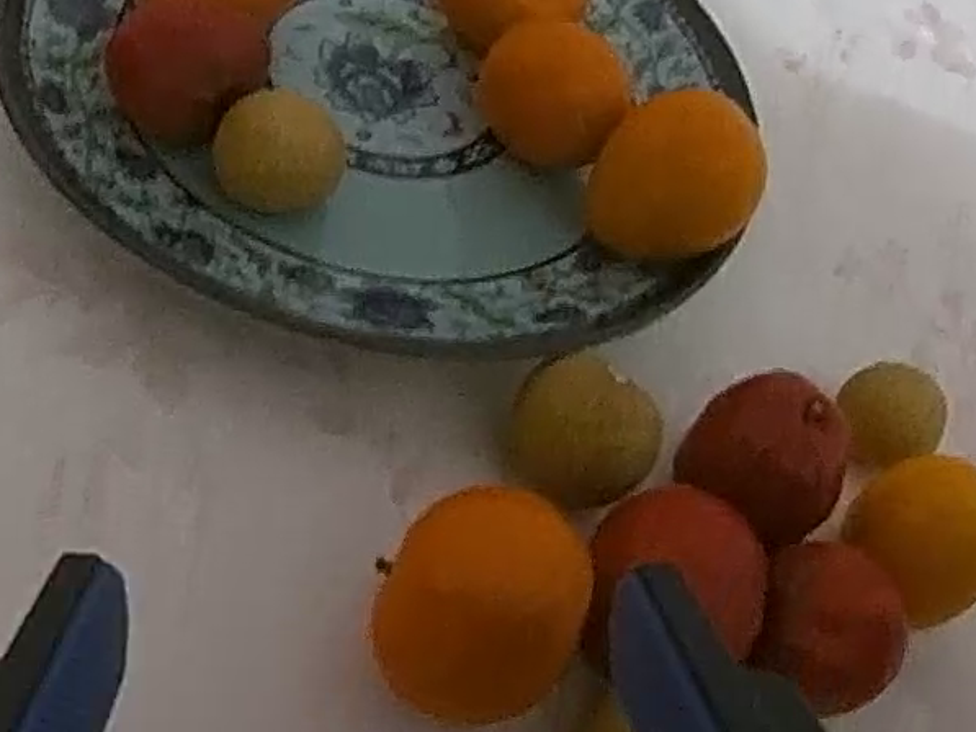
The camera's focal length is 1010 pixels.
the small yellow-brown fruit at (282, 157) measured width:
2.5 cm
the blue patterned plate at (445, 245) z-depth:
20.1 cm
